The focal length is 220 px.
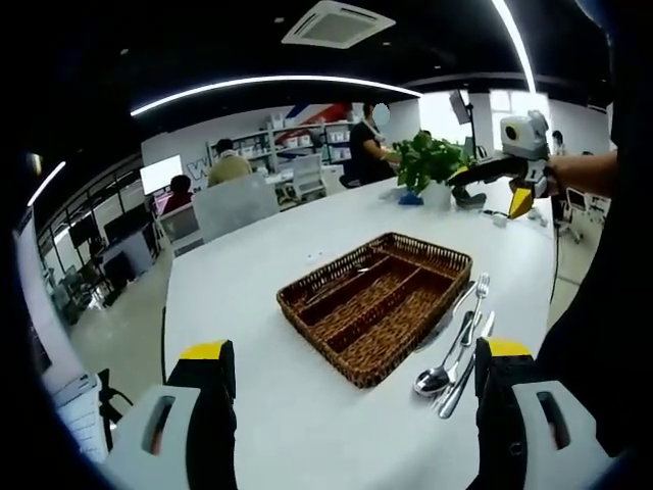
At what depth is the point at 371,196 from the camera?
1161 millimetres

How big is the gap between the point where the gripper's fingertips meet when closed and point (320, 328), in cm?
26.5

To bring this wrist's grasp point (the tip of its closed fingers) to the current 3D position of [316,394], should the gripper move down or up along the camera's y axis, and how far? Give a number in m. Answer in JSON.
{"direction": "down", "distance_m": 0.153}

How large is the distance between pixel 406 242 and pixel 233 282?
1.629 feet

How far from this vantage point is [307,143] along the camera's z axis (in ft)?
14.822

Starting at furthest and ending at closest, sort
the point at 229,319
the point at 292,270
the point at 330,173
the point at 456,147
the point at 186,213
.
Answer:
the point at 330,173 > the point at 186,213 > the point at 456,147 > the point at 292,270 > the point at 229,319

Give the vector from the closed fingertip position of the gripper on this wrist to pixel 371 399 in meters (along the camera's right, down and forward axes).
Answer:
(0.037, 0.150, 0.116)

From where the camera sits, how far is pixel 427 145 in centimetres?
73.9

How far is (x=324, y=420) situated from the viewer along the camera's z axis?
21.8 cm

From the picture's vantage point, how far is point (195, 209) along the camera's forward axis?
889mm

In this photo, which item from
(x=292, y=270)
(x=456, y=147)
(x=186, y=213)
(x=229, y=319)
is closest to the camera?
(x=229, y=319)

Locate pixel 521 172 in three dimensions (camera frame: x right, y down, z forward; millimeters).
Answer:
(277, -125, 239)

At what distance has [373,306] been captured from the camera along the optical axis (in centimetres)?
34.7

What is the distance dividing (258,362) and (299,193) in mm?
2776

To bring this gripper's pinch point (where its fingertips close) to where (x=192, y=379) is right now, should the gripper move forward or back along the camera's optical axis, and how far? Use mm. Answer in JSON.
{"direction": "back", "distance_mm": 65}

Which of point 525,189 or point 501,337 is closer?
point 525,189

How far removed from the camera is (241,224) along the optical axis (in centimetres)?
106.6

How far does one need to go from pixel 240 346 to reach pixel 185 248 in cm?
173.9

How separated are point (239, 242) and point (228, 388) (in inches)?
34.05

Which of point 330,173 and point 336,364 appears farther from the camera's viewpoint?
point 330,173

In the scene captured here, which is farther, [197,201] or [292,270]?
[197,201]

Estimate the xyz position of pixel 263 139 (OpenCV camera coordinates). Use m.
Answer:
(-1.890, -2.553, 4.180)

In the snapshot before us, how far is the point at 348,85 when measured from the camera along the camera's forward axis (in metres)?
4.260

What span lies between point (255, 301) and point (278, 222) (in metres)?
0.596

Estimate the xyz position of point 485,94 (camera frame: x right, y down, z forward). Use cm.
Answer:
(334.4, -378.2, 332.4)

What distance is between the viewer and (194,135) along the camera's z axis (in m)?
3.287

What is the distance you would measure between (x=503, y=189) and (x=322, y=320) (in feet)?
4.579
